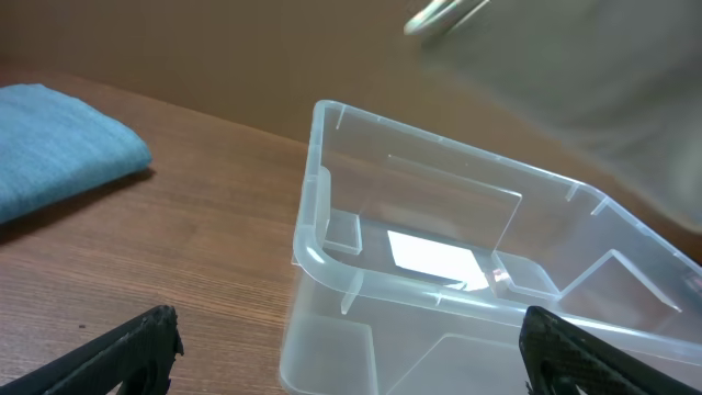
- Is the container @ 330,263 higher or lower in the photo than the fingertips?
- Higher
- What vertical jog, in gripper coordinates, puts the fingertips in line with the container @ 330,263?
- 1.2 in down
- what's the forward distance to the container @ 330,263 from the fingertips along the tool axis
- 2.7 in
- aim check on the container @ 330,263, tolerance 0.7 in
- No
